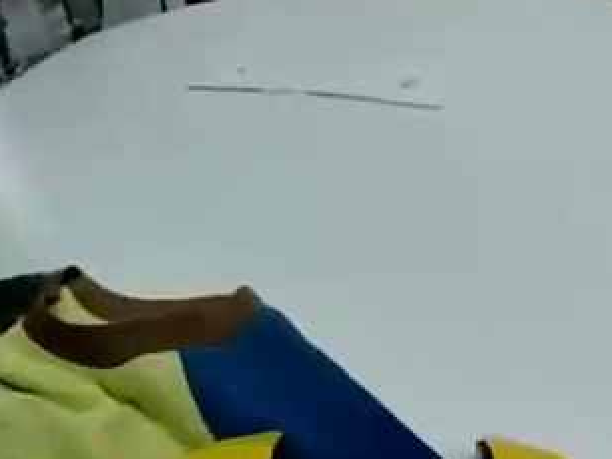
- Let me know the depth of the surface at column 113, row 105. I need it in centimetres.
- 50.4 cm.
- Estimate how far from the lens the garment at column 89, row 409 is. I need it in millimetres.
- 153 mm.
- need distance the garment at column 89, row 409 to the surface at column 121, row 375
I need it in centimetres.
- 2.4 cm.
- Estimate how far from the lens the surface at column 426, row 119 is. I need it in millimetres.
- 285 mm.
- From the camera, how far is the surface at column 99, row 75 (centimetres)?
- 70.9 cm.
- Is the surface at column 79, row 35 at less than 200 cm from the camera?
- No.
